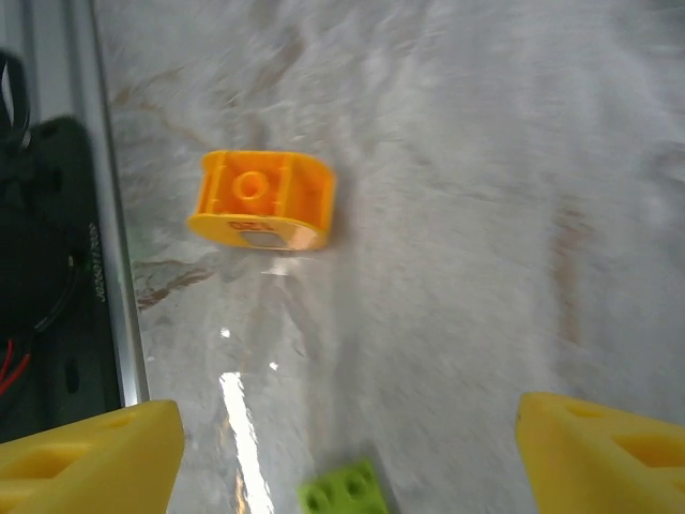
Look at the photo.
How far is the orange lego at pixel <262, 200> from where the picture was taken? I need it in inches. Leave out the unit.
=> 6.9
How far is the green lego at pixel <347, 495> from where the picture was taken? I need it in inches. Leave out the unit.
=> 6.3
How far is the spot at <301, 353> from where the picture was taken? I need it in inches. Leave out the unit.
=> 7.5
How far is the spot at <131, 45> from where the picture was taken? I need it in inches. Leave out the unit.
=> 10.6
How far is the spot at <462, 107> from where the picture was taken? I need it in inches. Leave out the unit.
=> 8.8
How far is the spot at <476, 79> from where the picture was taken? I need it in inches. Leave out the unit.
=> 9.0
